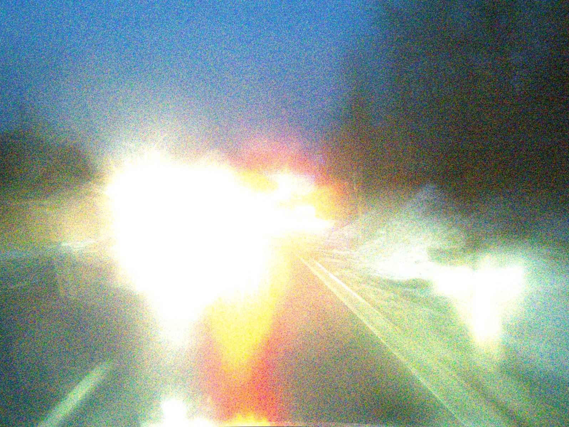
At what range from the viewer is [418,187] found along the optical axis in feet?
74.3

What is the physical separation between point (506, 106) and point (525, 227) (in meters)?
8.22

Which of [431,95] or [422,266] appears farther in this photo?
[431,95]

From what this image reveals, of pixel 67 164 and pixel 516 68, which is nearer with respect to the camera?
pixel 516 68

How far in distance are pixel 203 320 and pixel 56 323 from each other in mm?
1983

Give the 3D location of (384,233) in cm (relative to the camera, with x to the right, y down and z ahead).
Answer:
(367, 71, 2120)

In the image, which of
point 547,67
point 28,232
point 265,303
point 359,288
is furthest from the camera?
point 28,232

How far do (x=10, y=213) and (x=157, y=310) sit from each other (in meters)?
13.6

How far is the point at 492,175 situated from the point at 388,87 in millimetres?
8954

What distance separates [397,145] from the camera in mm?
23635

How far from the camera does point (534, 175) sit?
1404 cm

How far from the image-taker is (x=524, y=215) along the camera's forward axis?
513 inches

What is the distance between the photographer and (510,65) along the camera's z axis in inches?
569

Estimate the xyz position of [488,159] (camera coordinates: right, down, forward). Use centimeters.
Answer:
(587, -147, 1672)

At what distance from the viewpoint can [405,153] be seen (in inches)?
933

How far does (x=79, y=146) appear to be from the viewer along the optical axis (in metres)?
44.2

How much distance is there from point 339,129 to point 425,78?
38.7 meters

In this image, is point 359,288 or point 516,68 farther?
point 516,68

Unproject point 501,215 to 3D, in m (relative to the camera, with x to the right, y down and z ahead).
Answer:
(5.36, 0.05, 14.31)

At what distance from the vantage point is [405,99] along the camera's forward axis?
24.3 metres

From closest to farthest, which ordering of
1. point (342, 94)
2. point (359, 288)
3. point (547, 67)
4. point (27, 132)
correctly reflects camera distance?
point (359, 288), point (547, 67), point (27, 132), point (342, 94)

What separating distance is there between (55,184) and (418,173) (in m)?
27.0

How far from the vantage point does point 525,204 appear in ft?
45.1
